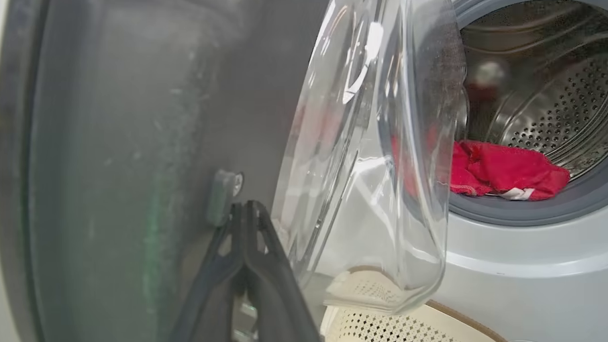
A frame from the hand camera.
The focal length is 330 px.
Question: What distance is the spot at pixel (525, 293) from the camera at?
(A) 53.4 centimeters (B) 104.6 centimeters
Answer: (A) 53.4 centimeters

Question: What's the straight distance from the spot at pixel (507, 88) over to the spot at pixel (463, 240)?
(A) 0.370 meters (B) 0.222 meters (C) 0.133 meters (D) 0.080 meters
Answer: (A) 0.370 meters

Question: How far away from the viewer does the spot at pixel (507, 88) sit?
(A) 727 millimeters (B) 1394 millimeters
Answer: (A) 727 millimeters

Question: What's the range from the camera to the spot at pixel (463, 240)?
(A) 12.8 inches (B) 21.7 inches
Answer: (B) 21.7 inches

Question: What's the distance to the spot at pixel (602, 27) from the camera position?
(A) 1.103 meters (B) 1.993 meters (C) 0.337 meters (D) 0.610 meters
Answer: (D) 0.610 meters

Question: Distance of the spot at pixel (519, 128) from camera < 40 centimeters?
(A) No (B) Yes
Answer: (A) No

